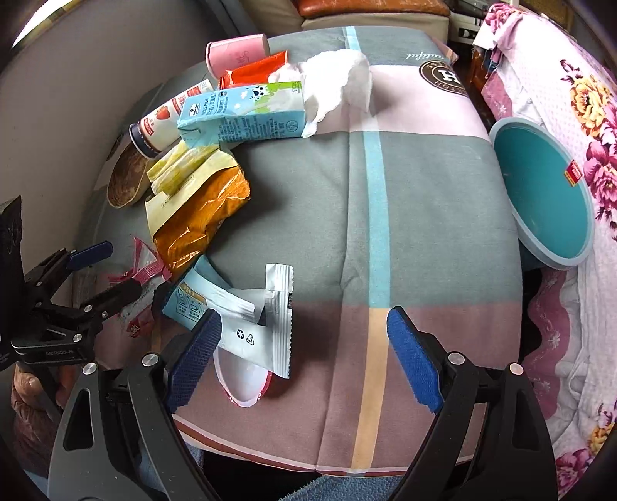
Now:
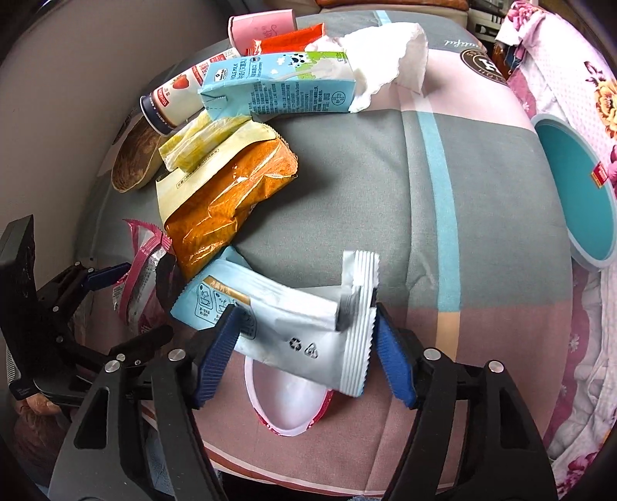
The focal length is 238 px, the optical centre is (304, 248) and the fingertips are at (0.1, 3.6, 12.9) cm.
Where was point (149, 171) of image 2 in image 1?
[139, 190]
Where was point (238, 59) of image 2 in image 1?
[209, 93]
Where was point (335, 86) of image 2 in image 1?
[287, 117]
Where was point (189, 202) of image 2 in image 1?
[172, 220]
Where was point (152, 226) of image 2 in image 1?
[146, 244]
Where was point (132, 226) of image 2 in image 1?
[136, 248]
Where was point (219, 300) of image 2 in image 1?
[190, 301]
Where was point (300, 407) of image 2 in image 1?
[254, 383]
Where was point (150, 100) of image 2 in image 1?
[138, 129]
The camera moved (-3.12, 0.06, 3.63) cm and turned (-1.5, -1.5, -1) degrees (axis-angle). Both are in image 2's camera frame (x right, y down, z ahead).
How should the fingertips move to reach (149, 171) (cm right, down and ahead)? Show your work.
Match in image 1: (139, 190)
Lens distortion: too large to triangulate
Depth ≈ 20.4 cm
Right of the camera ≈ -16.6 cm
Down from the camera ≈ -8.2 cm
Offset = (right, down, depth) − fingertips = (-16.6, -8.2, 20.4) − (0.1, 3.6, 12.9) = (-16.7, -11.8, 7.5) cm
Between the fingers? no
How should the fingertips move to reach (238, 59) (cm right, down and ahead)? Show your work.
Match in image 1: (209, 93)
Lens distortion: too large to triangulate
Depth ≈ 15.1 cm
Right of the camera ≈ -5.7 cm
Down from the camera ≈ -16.4 cm
Offset = (right, down, depth) − fingertips = (-5.7, -16.4, 15.1) − (0.1, 3.6, 12.9) = (-5.8, -20.0, 2.2) cm
Between the fingers? no
